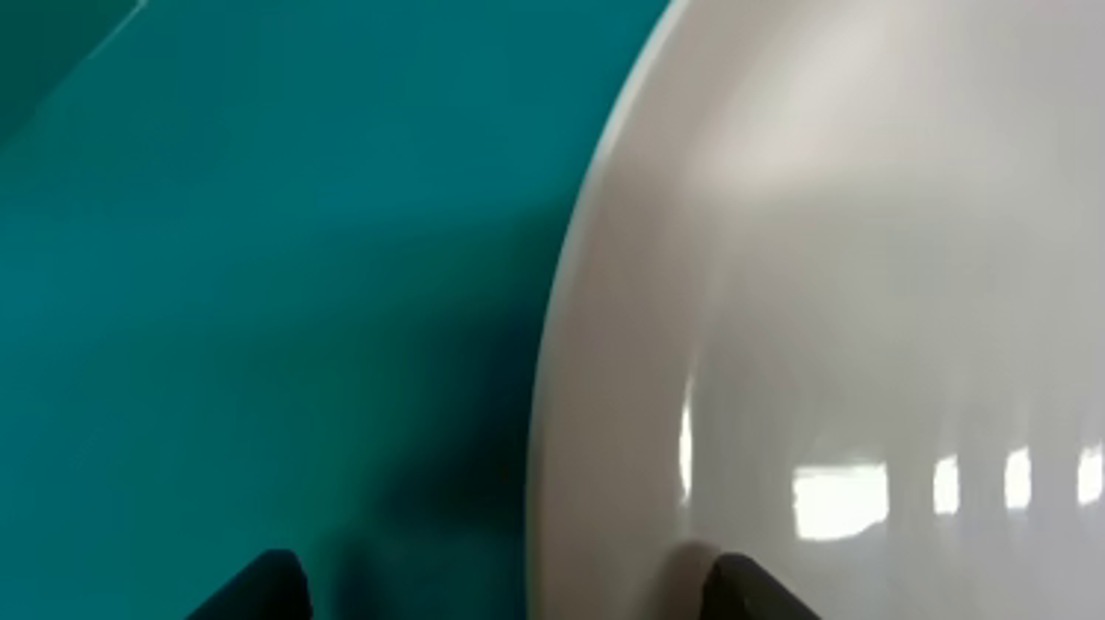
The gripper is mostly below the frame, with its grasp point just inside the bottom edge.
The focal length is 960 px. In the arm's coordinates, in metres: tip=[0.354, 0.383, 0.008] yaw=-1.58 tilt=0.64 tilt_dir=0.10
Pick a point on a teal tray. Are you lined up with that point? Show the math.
Teal tray: pixel (98, 379)
Going straight down, the gripper lands at: (507, 590)
Gap right in the picture ≈ -0.050 m
Gap up in the picture ≈ 0.024 m
Picture right, in the arm's axes = (cos(yaw), sin(yaw)) = (cos(-1.58), sin(-1.58)) = (-0.009, -1.000)
Picture up, in the arm's axes = (-sin(yaw), cos(yaw)) = (1.000, -0.009)
Move = gap right * picture right + gap up * picture up = -0.050 * (-0.009, -1.000) + 0.024 * (1.000, -0.009) = (0.024, 0.050) m
Goal = tip + move = (0.354, 0.383) + (0.024, 0.050) = (0.378, 0.433) m
Distance to move = sqrt(0.024^2 + 0.050^2) = 0.055 m
Lined up (within 0.02 m)? 0.055 >= 0.02, so no
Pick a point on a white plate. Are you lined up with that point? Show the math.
White plate: pixel (1041, 172)
Going straight down, the gripper lands at: (507, 590)
Gap right in the picture ≈ 0.060 m
Gap up in the picture ≈ 0.047 m
Picture right, in the arm's axes = (cos(yaw), sin(yaw)) = (cos(-1.58), sin(-1.58)) = (-0.009, -1.000)
Picture up, in the arm's axes = (-sin(yaw), cos(yaw)) = (1.000, -0.009)
Move = gap right * picture right + gap up * picture up = 0.060 * (-0.009, -1.000) + 0.047 * (1.000, -0.009) = (0.046, -0.060) m
Goal = tip + move = (0.354, 0.383) + (0.046, -0.060) = (0.400, 0.323) m
Distance to move = sqrt(0.046^2 + (-0.060)^2) = 0.076 m
Lined up (within 0.02 m)? 0.076 >= 0.02, so no
